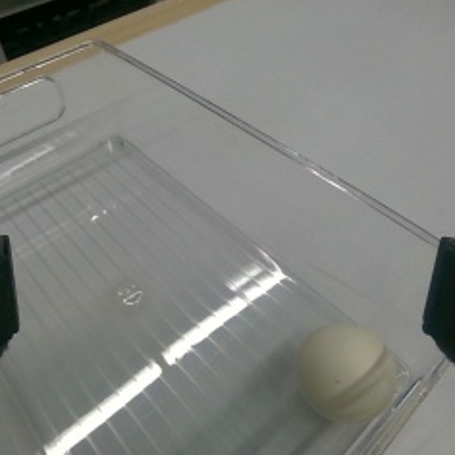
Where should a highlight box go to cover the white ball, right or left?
right
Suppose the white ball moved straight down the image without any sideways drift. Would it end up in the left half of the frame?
no
